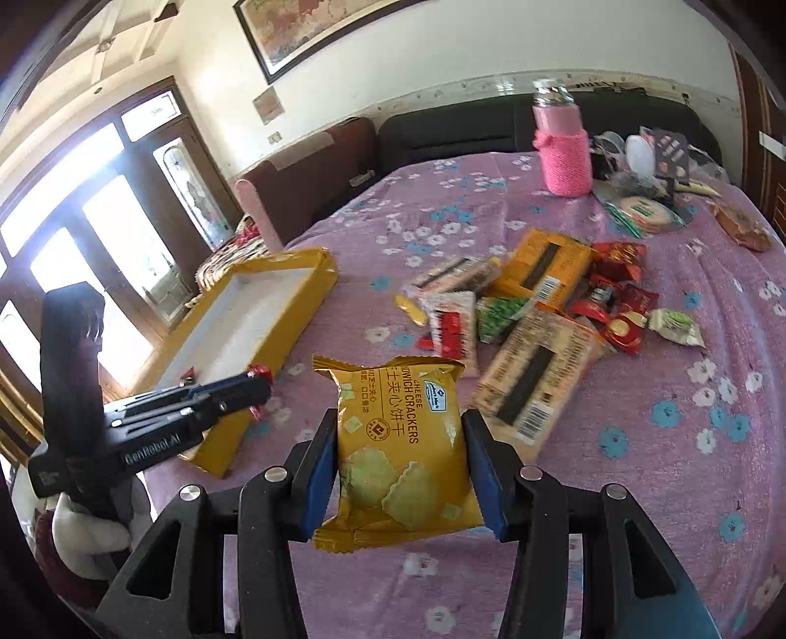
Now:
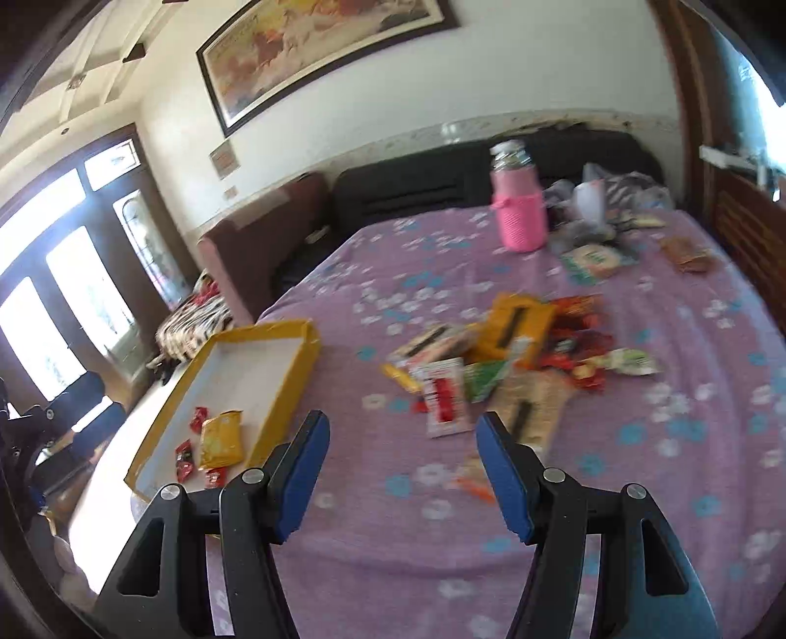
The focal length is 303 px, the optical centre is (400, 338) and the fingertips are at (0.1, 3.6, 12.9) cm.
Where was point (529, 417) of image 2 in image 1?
[546, 368]
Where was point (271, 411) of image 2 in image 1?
[269, 336]
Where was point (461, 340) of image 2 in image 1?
[479, 273]
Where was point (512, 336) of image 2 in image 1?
[540, 277]
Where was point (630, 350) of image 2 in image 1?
[674, 312]
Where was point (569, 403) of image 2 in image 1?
[597, 361]
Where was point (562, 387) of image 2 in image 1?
[590, 341]
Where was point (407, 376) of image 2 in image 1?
[417, 308]
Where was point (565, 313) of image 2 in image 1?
[603, 259]
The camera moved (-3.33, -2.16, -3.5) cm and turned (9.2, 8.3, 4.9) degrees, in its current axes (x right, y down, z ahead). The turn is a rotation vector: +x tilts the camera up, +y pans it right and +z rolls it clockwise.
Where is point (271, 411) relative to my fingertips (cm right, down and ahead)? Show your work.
In image 1: (269, 336)
Lens distortion: small
With the camera's turn undone = (269, 336) rotated by (-9.2, -8.3, -4.9) degrees = (213, 401)
Parallax in x = 213 - 271 = -58 px
Pixels from centre = 213 - 400 = -187 px
Depth = (focal length · move right - pixels from centre · move ahead) / parallax = (303 · (-3.33) - (-187) · (-3.5)) / (-58) = (-1008.99 - 654.5) / (-58) = -1663.49 / (-58) = 28.7 cm
Right of the camera ≈ -13.3 cm
Down from the camera ≈ 7.6 cm
Offset = (right, down, depth) - fingertips = (-13.3, 7.6, 28.7) - (0.1, 3.6, 12.9) = (-13.4, 4.0, 15.8) cm
Between the fingers? no
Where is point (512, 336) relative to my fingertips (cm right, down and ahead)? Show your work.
In image 1: (540, 277)
Lens distortion: too large to triangulate
Depth ≈ 30.1 cm
Right of the camera ≈ 11.6 cm
Down from the camera ≈ -0.1 cm
Offset = (right, down, depth) - fingertips = (11.6, -0.1, 30.1) - (0.1, 3.6, 12.9) = (11.5, -3.7, 17.2) cm
Between the fingers? no
